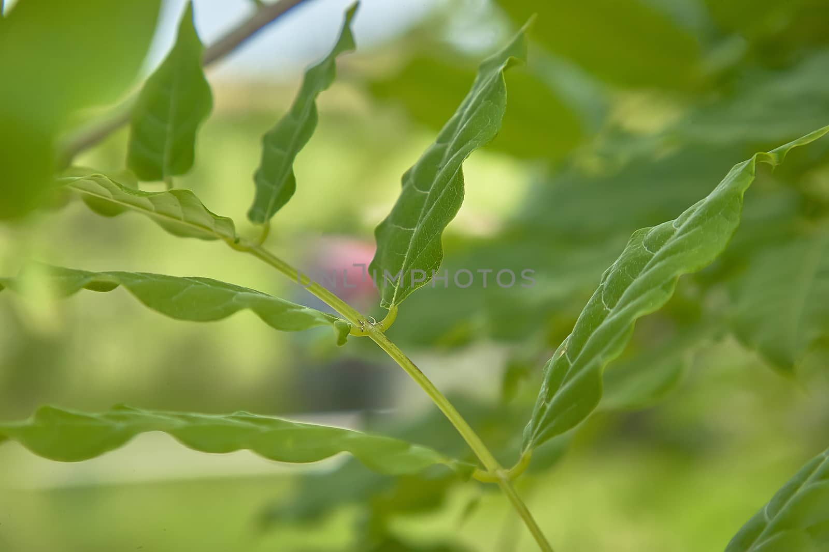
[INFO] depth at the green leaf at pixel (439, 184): 11 inches
